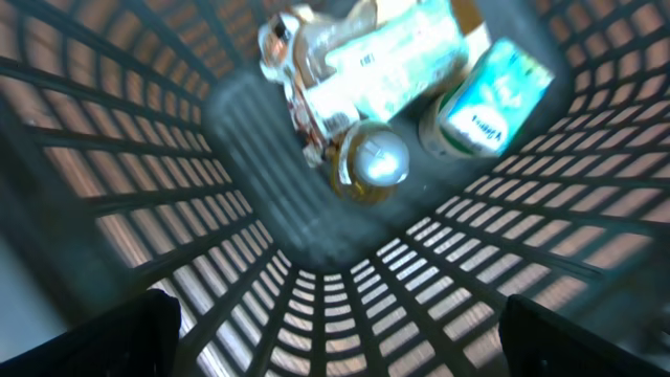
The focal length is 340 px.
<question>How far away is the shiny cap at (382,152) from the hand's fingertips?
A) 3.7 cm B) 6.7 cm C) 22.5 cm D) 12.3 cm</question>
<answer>D</answer>
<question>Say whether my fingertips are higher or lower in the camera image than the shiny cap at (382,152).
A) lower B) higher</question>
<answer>A</answer>
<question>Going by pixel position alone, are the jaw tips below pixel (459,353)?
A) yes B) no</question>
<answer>B</answer>
